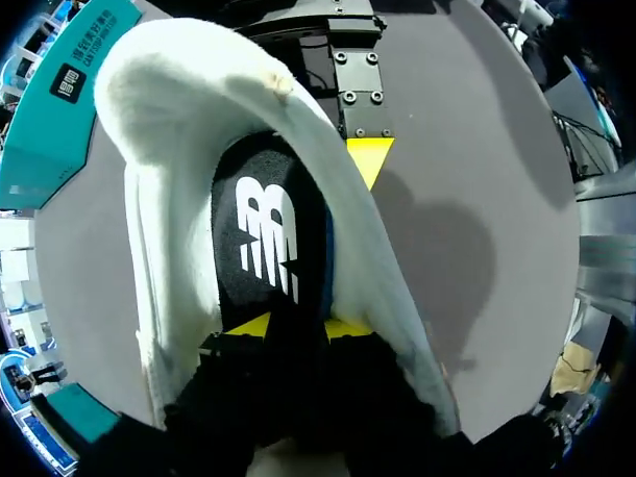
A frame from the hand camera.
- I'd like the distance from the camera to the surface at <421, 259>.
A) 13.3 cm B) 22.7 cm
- A) 13.3 cm
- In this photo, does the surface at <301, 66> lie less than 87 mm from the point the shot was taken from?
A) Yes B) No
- B) No
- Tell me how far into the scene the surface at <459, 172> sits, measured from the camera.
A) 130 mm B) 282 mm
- A) 130 mm
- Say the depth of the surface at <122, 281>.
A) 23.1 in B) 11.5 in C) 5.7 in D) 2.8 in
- C) 5.7 in
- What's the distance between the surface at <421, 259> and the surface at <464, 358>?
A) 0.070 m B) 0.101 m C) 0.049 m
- B) 0.101 m
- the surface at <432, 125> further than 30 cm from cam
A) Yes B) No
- B) No
